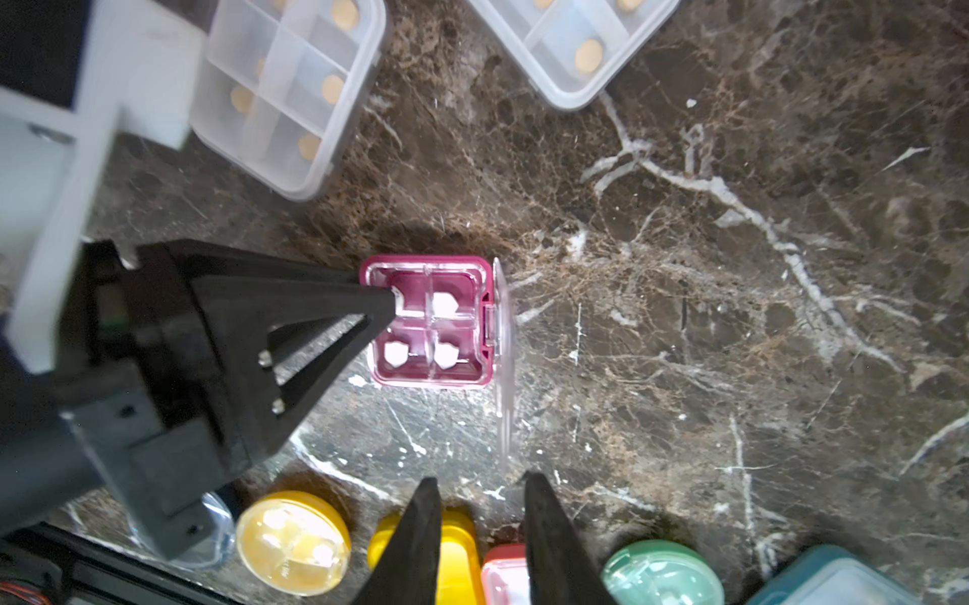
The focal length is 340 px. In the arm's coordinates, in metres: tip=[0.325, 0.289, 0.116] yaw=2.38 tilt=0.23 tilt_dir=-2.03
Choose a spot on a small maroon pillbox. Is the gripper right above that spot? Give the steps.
Small maroon pillbox: at (430, 320)
Spot straight below the gripper: (496, 357)
Gap right in the image ≈ -0.035 m
Gap up in the image ≈ 0.018 m
Image right, in the arm's axes = (cos(yaw), sin(yaw)) = (cos(2.38), sin(2.38)) = (-0.724, 0.690)
Image up, in the arm's axes = (-sin(yaw), cos(yaw)) = (-0.690, -0.724)
Move = gap right × image right + gap up × image up = -0.035 × (-0.724, 0.690) + 0.018 × (-0.690, -0.724) = (0.013, -0.037) m
Target = tip + move = (0.325, 0.289) + (0.013, -0.037) = (0.338, 0.252) m
Length of the move = √(0.013² + (-0.037)²) = 0.039 m
Lined up (within 0.02 m)? 0.039 ≥ 0.02, so no
